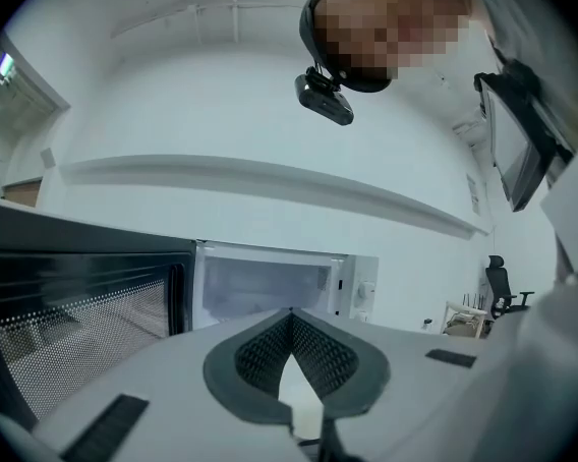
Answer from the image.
- the spot at 366,306 camera distance (millimetres): 297
- the spot at 411,314 camera distance (millimetres): 928
- the spot at 174,172 camera distance (millimetres): 761
- the spot at 337,175 camera distance (millimetres): 792
- the spot at 270,159 camera distance (millimetres): 742
- the spot at 306,208 camera distance (millimetres): 879
